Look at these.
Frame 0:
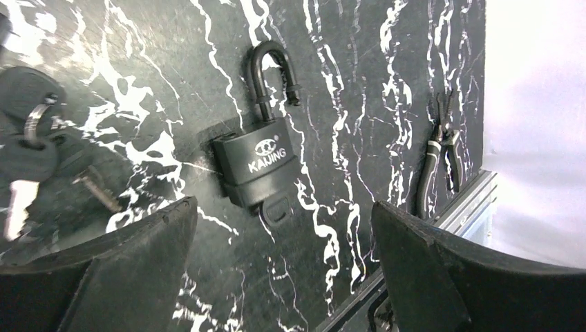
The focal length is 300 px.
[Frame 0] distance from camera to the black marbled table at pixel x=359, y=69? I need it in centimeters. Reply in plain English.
Seen from the camera, the black marbled table at pixel x=359, y=69 lies at a depth of 28.2 cm.
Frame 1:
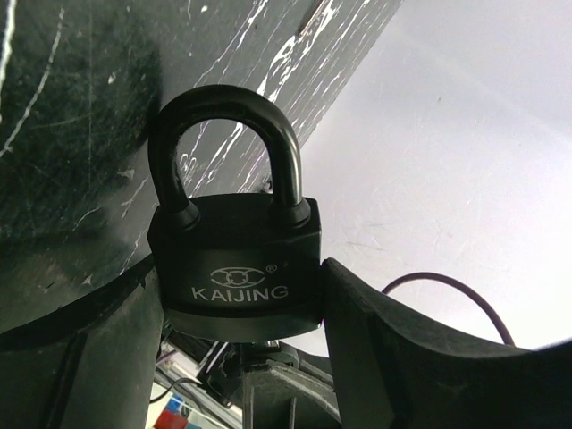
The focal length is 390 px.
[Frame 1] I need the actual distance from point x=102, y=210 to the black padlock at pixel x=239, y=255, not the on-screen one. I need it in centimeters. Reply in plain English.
The actual distance between point x=102, y=210 and the black padlock at pixel x=239, y=255 is close to 4.0 cm.
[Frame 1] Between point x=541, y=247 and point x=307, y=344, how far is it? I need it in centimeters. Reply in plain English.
Measured in 3D, the distance from point x=307, y=344 to point x=541, y=247 is 45.4 cm.
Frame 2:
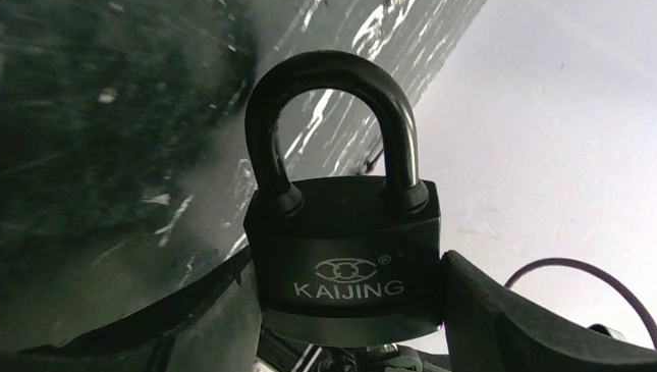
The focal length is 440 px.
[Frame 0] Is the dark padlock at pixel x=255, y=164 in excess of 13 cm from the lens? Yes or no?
Yes.
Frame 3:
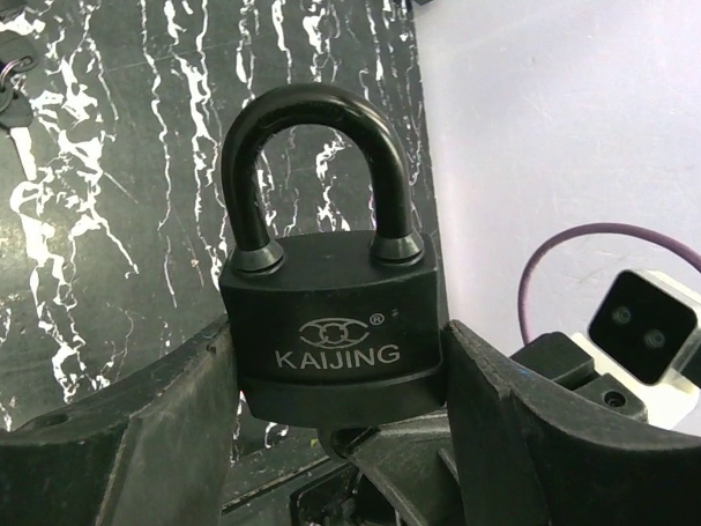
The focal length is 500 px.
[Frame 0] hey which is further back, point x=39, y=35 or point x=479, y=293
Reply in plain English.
Checking point x=39, y=35 against point x=479, y=293, the farther from the camera turns out to be point x=39, y=35.
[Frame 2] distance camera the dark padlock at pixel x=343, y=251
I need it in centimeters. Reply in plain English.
The dark padlock at pixel x=343, y=251 is at a depth of 11.3 cm.
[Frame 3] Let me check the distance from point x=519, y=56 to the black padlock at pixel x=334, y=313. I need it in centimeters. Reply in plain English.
Point x=519, y=56 and the black padlock at pixel x=334, y=313 sit about 66.9 cm from each other.
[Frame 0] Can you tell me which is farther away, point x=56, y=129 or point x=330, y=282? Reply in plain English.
From the camera's viewpoint, the farther of point x=56, y=129 and point x=330, y=282 is point x=330, y=282.
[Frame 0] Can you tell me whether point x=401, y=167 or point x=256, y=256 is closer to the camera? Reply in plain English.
Between point x=401, y=167 and point x=256, y=256, the lens is nearest to point x=256, y=256.
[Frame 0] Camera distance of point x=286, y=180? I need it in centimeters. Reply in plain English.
Point x=286, y=180 has a depth from the camera of 21.7 cm.
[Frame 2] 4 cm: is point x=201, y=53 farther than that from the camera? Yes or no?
Yes.
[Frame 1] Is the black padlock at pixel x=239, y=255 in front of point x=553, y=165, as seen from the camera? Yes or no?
Yes.
